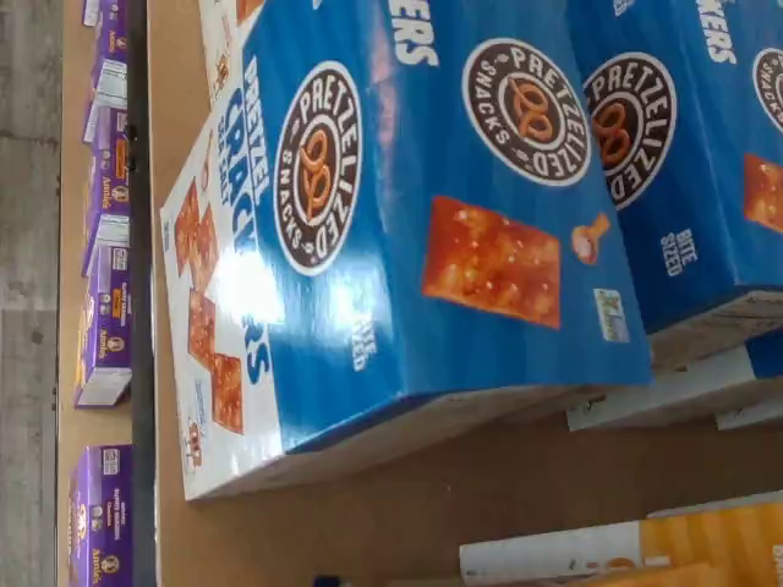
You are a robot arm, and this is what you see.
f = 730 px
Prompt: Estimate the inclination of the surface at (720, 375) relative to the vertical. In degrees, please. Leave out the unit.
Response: 6

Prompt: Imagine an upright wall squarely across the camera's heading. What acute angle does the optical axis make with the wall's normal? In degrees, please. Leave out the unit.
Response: 56

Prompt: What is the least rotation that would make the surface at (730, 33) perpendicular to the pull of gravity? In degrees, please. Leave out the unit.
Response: 5

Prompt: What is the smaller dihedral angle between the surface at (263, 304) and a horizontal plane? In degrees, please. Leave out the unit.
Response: 88

